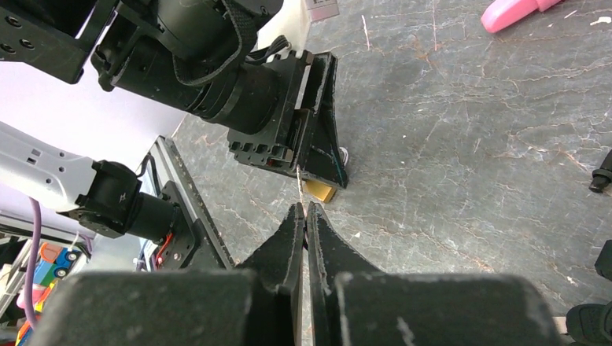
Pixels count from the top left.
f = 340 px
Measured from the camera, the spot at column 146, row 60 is 20.1 cm away.
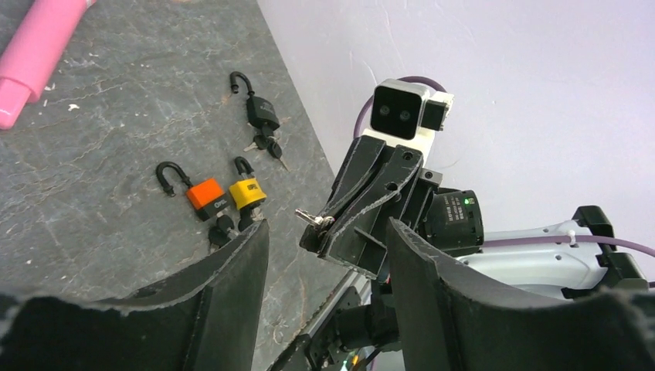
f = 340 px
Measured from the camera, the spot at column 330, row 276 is 60.7 cm away.
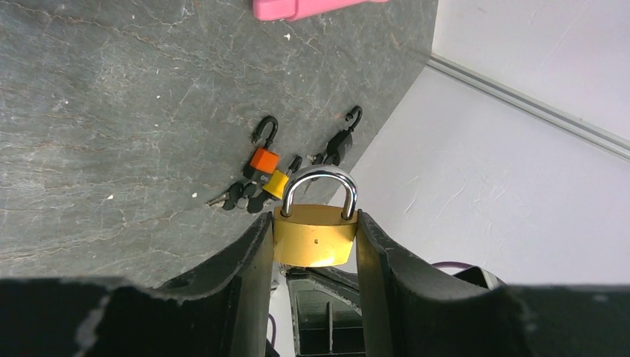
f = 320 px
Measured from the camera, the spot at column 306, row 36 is 36.9 cm away.
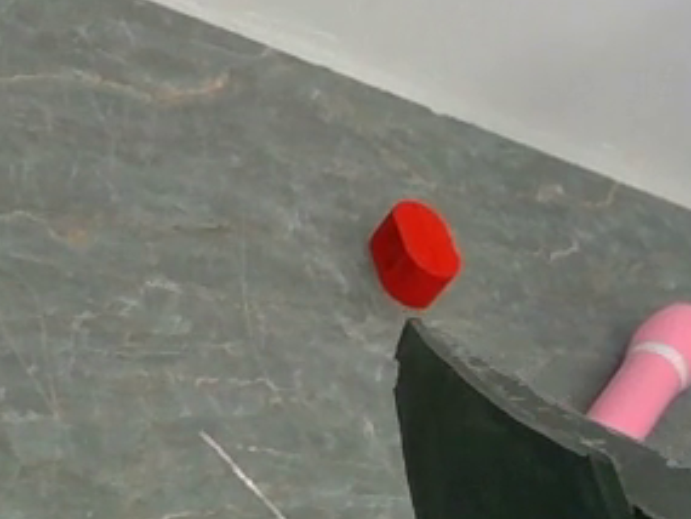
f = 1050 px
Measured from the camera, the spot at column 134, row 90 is 68.1 cm away.
